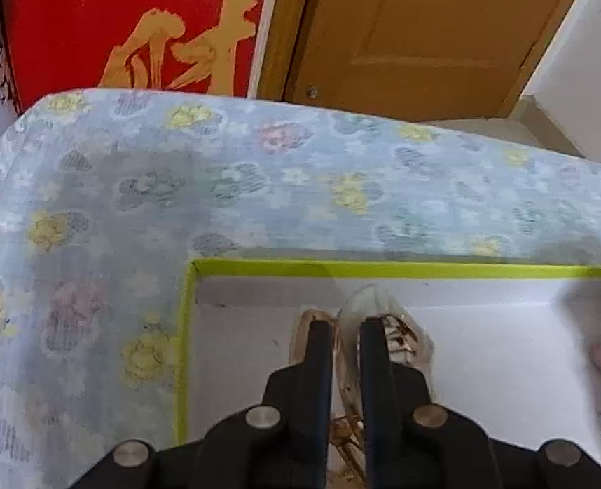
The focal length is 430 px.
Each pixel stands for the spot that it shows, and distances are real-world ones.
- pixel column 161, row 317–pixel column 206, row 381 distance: 36 mm
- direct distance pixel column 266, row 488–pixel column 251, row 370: 116 mm
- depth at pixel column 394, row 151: 283 mm
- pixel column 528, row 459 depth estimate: 63 mm
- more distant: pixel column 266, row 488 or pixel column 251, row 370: pixel column 251, row 370
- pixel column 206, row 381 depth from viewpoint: 171 mm
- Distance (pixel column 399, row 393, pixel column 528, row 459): 30 mm
